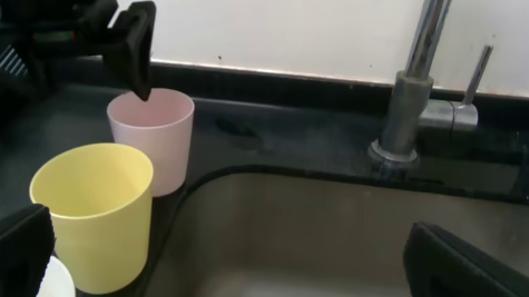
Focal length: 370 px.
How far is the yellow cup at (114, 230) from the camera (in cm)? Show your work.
Real size ≈ 10.0 cm
Opposite edges: (76, 148), (136, 276)
Size in the image = √((136 − 76)² + (276 − 148)²) = 141 px
Distance from the camera = focal length × real size ÷ size in the image = 370 × 10.0 ÷ 141 = 26.2 cm
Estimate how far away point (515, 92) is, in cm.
48.1
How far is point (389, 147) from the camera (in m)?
0.408
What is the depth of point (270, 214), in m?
0.343
